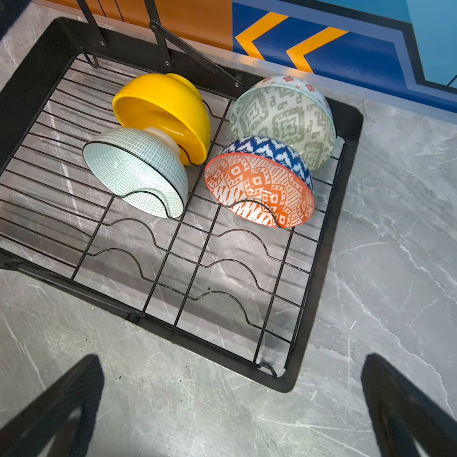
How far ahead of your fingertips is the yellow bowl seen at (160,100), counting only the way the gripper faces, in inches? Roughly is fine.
About 8 inches.

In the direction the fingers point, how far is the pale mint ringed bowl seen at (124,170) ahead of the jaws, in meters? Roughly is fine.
About 0.24 meters.

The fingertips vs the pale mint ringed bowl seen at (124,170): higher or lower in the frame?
Lower.

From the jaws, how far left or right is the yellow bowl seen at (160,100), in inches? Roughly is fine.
Left by 3 inches.

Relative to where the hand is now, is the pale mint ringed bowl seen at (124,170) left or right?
Left.

